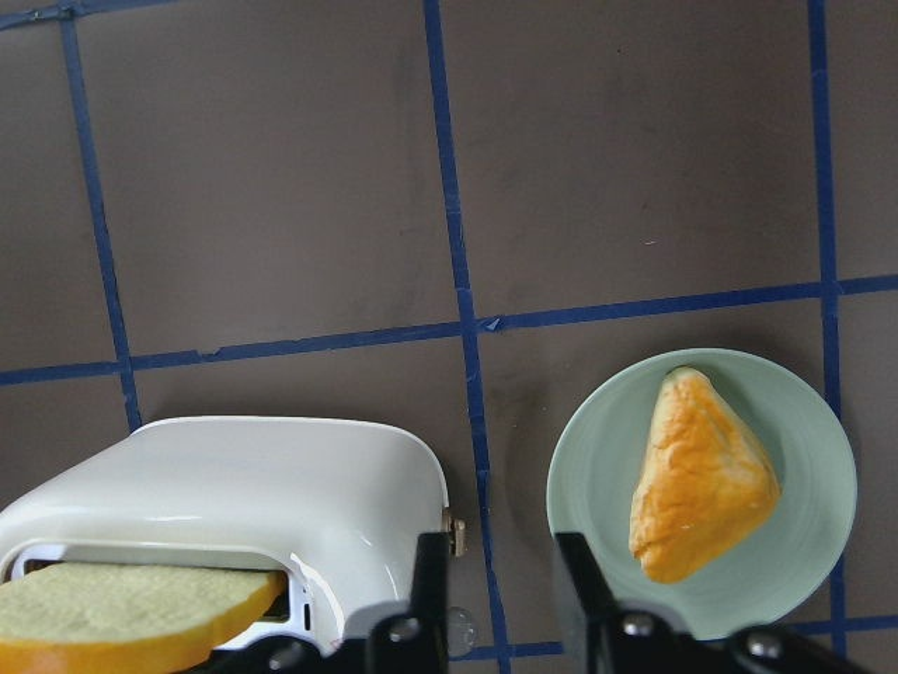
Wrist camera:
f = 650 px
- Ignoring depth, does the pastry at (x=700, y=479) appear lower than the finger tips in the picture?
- no
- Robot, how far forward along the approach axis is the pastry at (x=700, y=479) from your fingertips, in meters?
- 0.234 m
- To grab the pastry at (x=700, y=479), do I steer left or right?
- right
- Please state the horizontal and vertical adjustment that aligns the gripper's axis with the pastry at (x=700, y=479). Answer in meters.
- 0.140 m right; 0.051 m down
